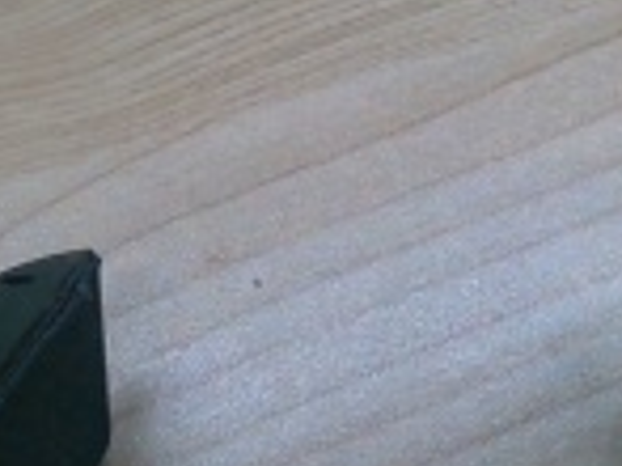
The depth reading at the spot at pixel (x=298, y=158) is 12.9 centimetres.
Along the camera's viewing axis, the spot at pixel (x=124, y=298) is 11.8 centimetres out.
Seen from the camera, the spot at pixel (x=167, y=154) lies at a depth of 12.9 centimetres.
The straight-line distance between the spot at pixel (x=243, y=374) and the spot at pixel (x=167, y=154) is 3.5 centimetres.
